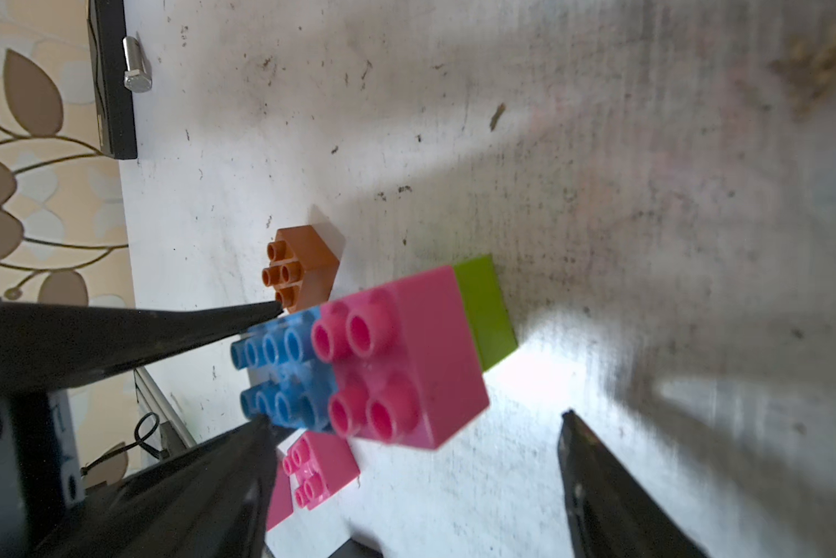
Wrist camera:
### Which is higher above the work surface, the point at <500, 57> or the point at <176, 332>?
point at <176, 332>

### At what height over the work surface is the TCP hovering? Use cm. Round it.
4

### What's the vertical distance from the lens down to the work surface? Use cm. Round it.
11

